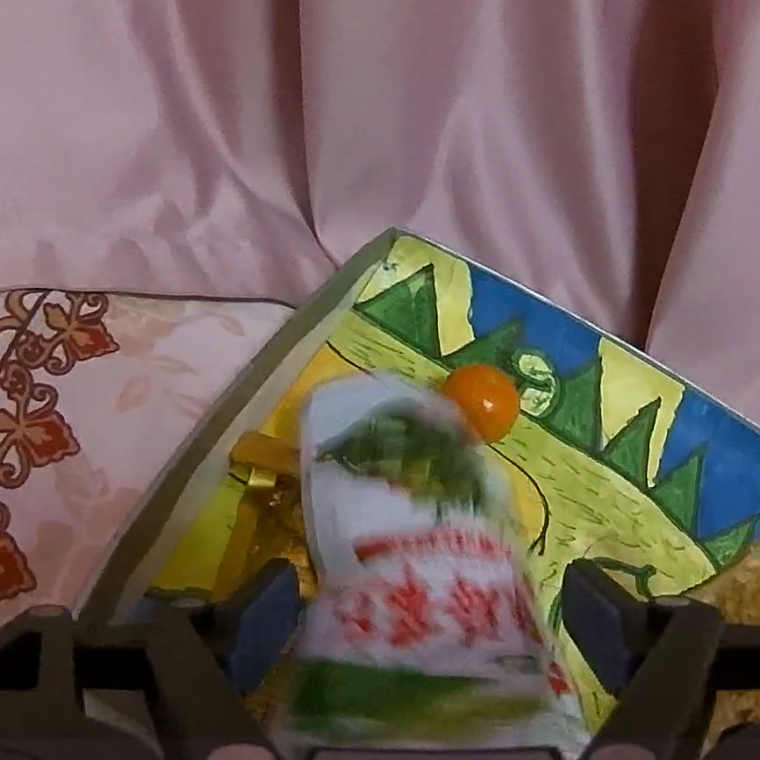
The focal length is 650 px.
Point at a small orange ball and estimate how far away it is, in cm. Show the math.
Position in the image: (483, 393)
Opposite edges: (460, 368), (511, 427)
Apparent size = sqrt((511 - 460)^2 + (427 - 368)^2) = 78 px
True size: about 3.2 cm
Distance from the camera = focal length * true size / apparent size = 650 * 3.2 / 78 = 26.7 cm
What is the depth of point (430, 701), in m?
0.111
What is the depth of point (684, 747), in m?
0.062
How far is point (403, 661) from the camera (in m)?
0.118
